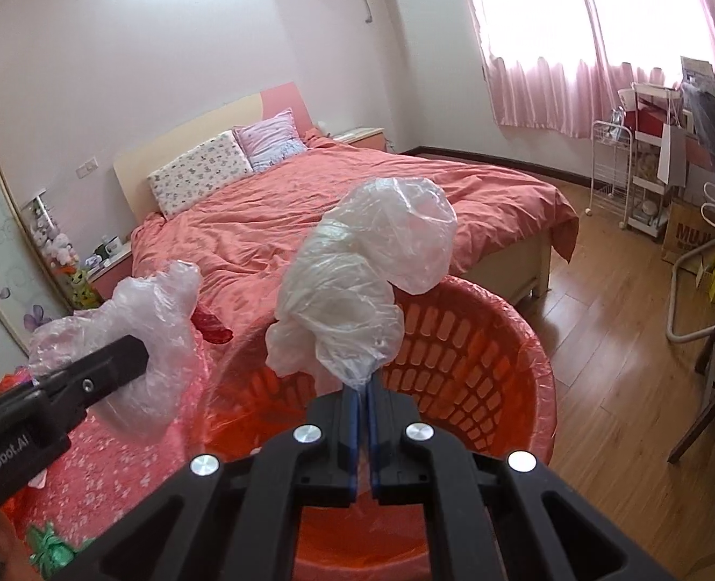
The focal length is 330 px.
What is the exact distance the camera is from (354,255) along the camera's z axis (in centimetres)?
13.4

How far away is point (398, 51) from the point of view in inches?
98.97

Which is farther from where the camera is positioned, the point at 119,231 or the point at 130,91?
the point at 119,231

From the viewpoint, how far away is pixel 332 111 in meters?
2.51

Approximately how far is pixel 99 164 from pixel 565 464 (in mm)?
2951

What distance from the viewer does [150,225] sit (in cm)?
175.7

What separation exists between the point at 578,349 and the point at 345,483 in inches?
46.90

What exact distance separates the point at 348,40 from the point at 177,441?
3081 mm

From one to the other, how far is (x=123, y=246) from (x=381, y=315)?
2.42 meters

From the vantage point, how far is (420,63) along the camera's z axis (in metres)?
2.42

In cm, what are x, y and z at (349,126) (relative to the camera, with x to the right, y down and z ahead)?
(-7.1, -143.2, 264.3)

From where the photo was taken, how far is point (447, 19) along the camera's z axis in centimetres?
190.9

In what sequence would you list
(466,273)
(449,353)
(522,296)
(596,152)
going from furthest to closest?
(596,152)
(522,296)
(466,273)
(449,353)

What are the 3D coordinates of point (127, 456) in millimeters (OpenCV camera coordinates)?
(-193, 139, 201)

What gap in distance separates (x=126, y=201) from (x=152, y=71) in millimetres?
977

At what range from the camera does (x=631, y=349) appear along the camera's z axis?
34.07 inches

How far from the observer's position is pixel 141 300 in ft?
0.41

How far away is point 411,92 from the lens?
107.28 inches

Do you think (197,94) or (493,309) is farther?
(197,94)

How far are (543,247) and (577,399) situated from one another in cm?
54.6

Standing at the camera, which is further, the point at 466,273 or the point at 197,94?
the point at 197,94

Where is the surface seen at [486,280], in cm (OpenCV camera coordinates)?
(38.3, -2.9, 92.9)

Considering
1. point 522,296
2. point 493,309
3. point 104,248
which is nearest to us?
point 493,309
